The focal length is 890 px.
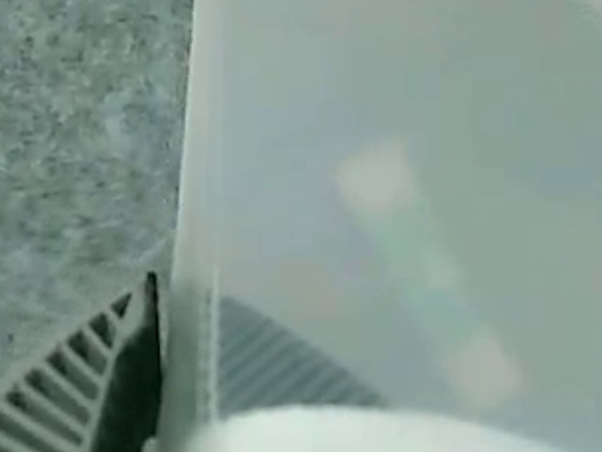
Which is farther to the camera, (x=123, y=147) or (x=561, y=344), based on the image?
(x=123, y=147)

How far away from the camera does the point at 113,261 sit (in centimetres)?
23.8

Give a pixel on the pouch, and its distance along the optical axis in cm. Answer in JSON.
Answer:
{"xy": [476, 182], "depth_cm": 19.1}

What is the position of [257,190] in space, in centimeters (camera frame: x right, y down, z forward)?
(-0.9, -0.7, 18.6)

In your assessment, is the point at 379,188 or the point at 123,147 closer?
the point at 379,188

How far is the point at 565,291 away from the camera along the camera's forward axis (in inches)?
7.52

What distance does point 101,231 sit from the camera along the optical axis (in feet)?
0.78

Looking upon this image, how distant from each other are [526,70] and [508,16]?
12 mm

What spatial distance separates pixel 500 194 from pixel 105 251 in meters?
0.11

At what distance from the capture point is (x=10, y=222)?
0.23 m

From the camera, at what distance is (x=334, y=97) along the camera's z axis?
0.611ft

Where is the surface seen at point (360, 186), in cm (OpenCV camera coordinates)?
(1.3, -0.8, 18.9)

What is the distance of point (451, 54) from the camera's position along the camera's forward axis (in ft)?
0.62

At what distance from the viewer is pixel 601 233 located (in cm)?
19.7

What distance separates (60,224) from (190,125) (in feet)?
0.17

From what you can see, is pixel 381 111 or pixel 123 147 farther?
pixel 123 147

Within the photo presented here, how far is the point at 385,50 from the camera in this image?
0.19m
